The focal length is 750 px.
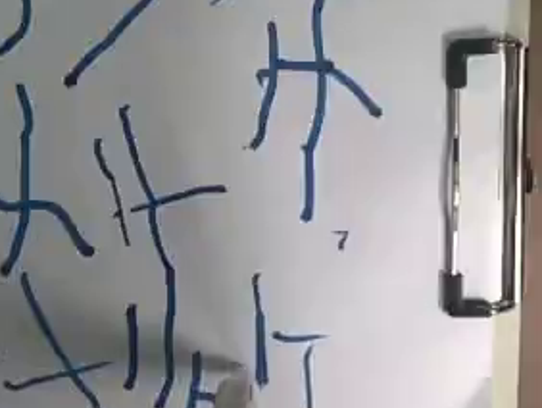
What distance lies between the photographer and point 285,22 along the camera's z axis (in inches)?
9.64

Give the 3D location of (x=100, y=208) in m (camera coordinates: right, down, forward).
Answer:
(-0.057, 0.002, 0.250)

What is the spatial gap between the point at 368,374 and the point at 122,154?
11.6cm

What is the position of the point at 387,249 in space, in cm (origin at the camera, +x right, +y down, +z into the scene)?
(4.1, 1.6, 25.9)

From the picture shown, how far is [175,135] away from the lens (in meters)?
0.248

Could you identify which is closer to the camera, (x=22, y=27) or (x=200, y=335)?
(x=22, y=27)

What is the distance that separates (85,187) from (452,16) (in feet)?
0.437

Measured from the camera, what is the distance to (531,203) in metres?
0.264

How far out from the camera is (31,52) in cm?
24.1

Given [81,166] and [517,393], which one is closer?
[81,166]

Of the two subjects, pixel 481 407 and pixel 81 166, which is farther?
pixel 481 407

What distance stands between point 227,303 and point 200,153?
0.053 meters

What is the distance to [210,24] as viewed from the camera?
243 millimetres

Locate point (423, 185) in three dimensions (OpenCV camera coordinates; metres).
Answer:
(0.052, -0.006, 0.256)

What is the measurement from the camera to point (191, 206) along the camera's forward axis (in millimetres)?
252

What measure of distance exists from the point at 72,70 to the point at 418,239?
129 millimetres

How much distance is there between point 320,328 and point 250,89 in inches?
3.39

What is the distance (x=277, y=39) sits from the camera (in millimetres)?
246

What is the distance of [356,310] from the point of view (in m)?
0.262

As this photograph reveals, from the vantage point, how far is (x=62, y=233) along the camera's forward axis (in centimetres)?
25.1

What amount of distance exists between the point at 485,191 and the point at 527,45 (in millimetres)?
51
